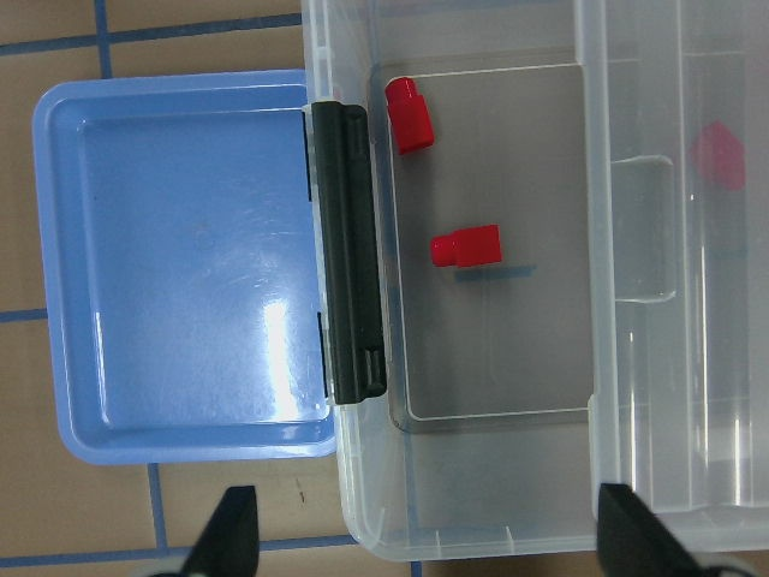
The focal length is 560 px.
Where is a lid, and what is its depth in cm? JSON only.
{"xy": [177, 209], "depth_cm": 50.6}
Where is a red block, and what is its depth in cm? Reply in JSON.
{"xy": [469, 247], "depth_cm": 46.4}
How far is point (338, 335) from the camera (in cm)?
33.4
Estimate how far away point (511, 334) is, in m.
0.505
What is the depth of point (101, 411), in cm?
51.7
